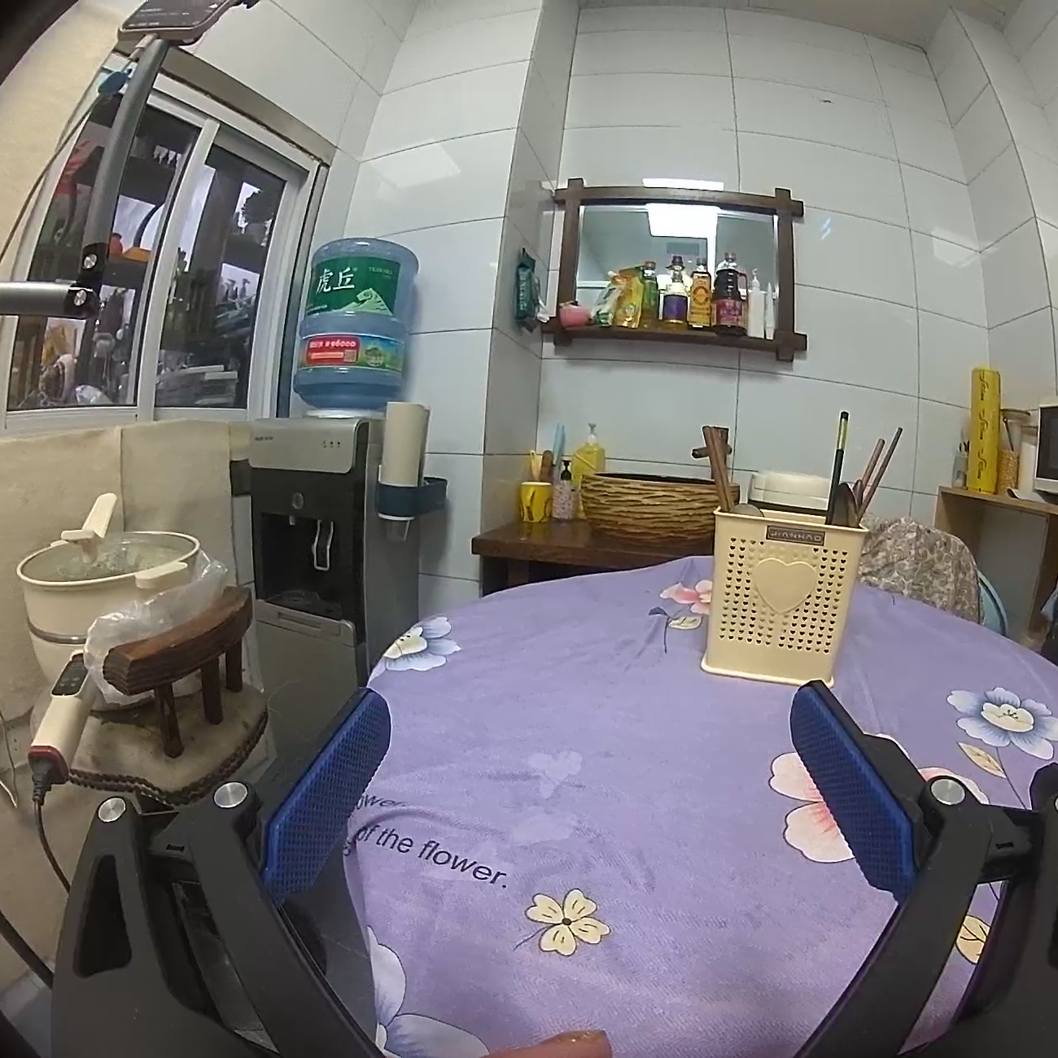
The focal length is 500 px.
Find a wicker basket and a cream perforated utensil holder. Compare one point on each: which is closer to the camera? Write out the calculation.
Wicker basket: pixel (622, 504), depth ≈ 106.5 cm
Cream perforated utensil holder: pixel (785, 570), depth ≈ 42.1 cm
Depths: 42.1 < 106.5
Closer: cream perforated utensil holder
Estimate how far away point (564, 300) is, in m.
1.388
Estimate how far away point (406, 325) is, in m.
1.021
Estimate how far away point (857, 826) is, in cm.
7.4
